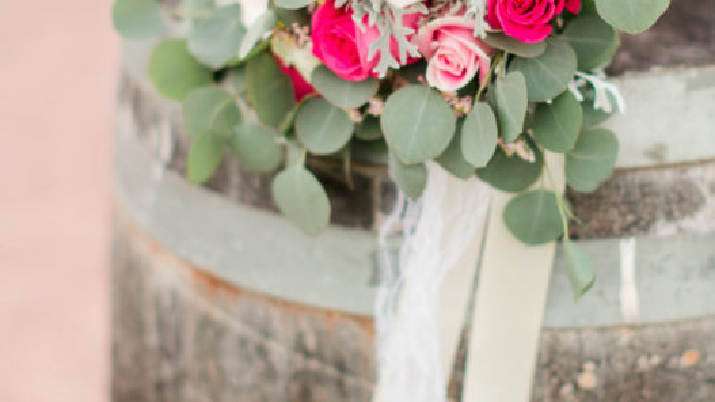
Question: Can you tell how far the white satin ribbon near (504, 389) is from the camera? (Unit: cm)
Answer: 138.9

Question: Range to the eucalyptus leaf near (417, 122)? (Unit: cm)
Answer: 132.0

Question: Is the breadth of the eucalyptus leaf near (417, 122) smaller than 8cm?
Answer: Yes

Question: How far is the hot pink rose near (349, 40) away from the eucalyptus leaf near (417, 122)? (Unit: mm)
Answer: 66

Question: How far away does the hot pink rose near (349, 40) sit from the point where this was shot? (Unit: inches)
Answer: 52.4

